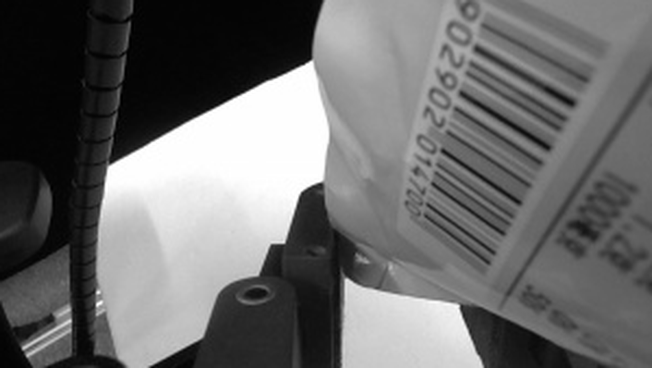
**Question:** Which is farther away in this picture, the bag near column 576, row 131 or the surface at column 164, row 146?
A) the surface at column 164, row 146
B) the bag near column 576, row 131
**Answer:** A)

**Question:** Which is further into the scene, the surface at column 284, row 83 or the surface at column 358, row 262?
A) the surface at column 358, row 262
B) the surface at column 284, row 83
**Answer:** B)

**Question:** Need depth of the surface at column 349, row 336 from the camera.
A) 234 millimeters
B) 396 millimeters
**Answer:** A)

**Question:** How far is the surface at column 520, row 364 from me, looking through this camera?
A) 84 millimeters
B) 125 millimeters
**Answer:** A)

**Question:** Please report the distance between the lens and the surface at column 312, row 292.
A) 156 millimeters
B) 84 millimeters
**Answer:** B)

